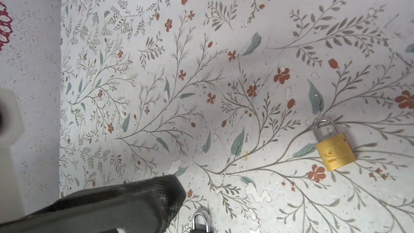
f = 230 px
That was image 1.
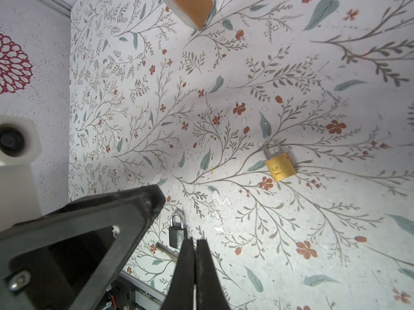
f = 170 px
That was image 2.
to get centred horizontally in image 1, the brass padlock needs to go left.
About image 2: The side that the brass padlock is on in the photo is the right.
